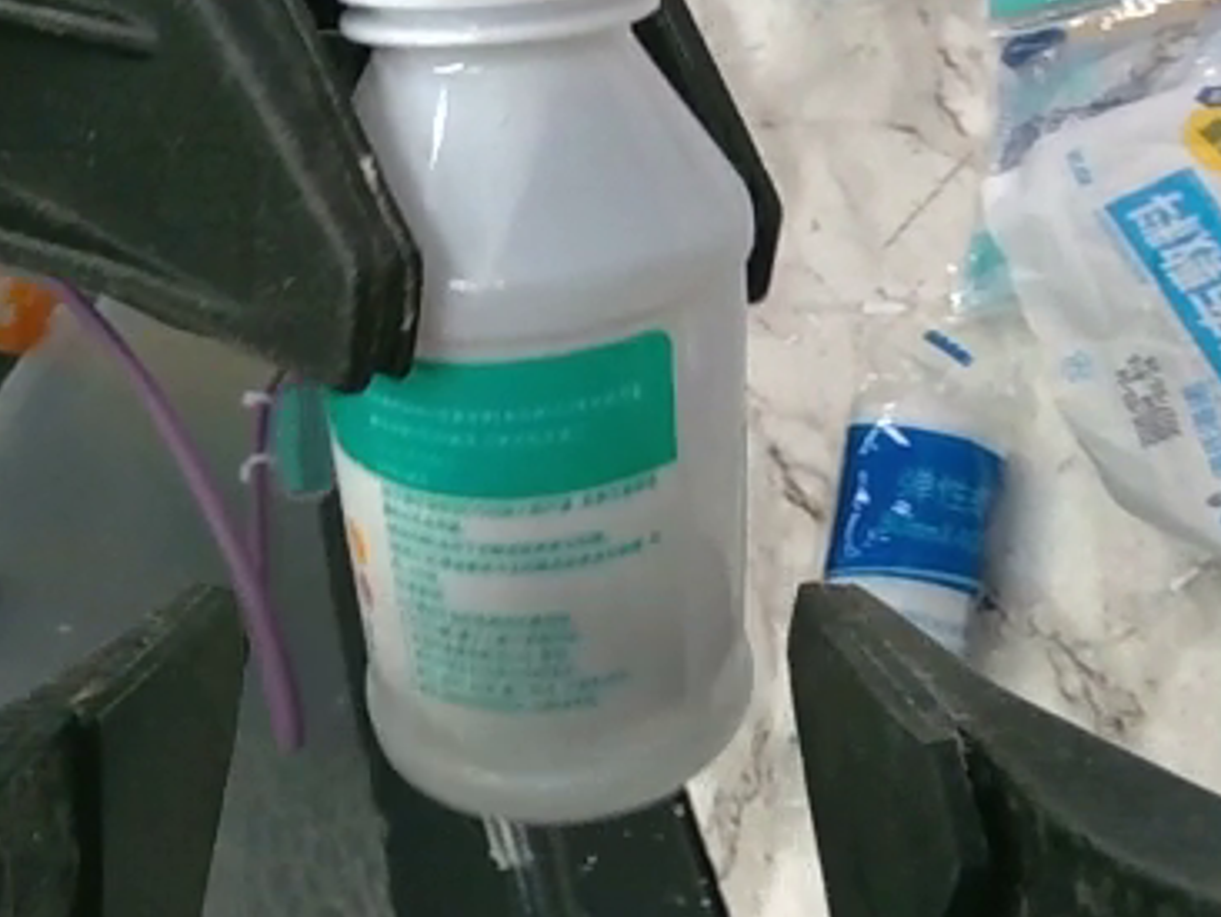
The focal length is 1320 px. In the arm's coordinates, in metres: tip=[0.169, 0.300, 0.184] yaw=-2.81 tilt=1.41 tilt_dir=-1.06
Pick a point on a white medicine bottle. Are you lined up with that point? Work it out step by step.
White medicine bottle: at (545, 485)
Spot straight below the gripper: (1174, 793)
Error right in the picture ≈ 0.029 m (measured parallel to the ground, though from here the point appears left of the landing spot)
Error up in the picture ≈ -0.001 m
Picture right, in the arm's axes = (cos(yaw), sin(yaw)) = (cos(-2.81), sin(-2.81)) = (-0.946, -0.326)
Picture up, in the arm's axes = (-sin(yaw), cos(yaw)) = (0.326, -0.946)
Move = error right × picture right + error up × picture up = 0.029 × (-0.946, -0.326) + (-0.001) × (0.326, -0.946) = (-0.028, -0.009) m
New position = tip + move = (0.169, 0.300) + (-0.028, -0.009) = (0.141, 0.291) m
Length of the move = √((-0.028)² + (-0.009)²) = 0.029 m
Lined up (within 0.02 m)? 0.029 ≥ 0.02, so no
